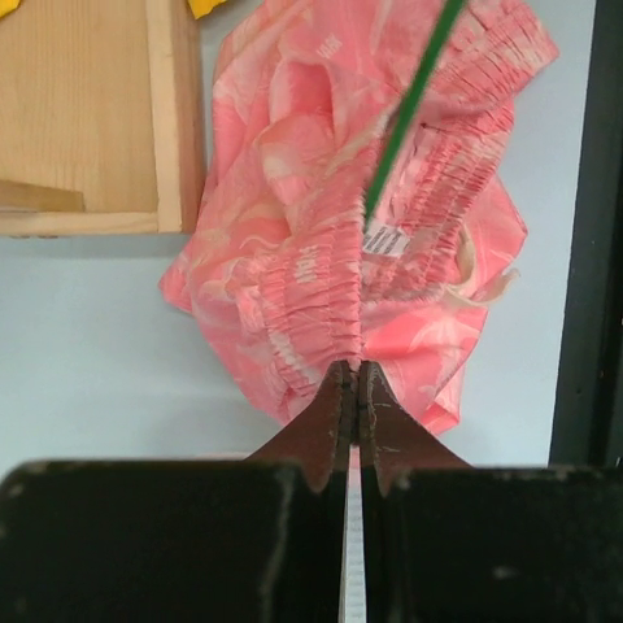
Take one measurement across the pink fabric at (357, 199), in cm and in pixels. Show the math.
Real span ≈ 20.7 cm
Edge pixels: (213, 163), (522, 242)
Apparent span = √((522 - 213)² + (242 - 163)²) = 319 px
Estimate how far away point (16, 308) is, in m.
0.40
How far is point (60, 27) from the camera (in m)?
0.36
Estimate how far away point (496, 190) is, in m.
0.33
